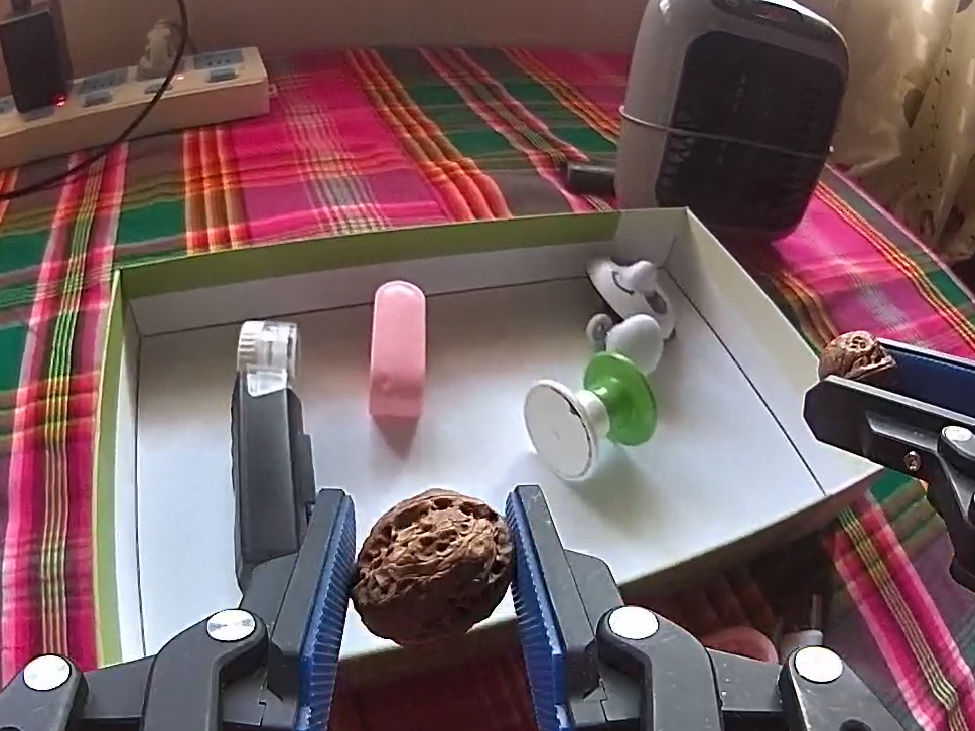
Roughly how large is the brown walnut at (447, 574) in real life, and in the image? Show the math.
Actual size ~ 2.6 cm
Endpoints: (361, 545), (504, 593)
Size in pixels = sqrt((504 - 361)**2 + (593 - 545)**2) = 151 px
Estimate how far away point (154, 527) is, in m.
0.17
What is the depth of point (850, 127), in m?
0.61
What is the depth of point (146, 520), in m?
0.17
